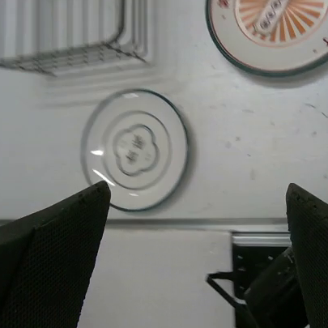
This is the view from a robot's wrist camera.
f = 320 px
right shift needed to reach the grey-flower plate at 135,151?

no

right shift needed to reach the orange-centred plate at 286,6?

yes

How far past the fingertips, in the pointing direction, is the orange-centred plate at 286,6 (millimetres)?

approx. 331 mm

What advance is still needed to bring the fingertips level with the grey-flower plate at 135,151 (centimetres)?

approx. 22 cm

